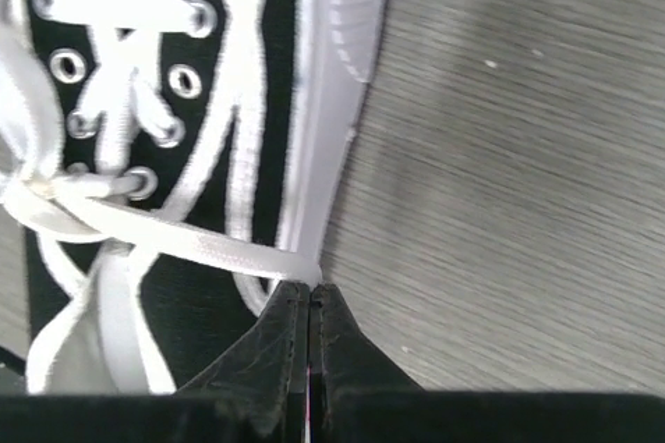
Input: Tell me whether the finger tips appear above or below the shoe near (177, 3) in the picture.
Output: Below
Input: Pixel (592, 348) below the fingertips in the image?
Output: Yes
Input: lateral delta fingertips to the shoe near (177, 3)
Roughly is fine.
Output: 3 cm left
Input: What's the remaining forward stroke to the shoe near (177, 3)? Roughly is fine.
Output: Approximately 5 cm
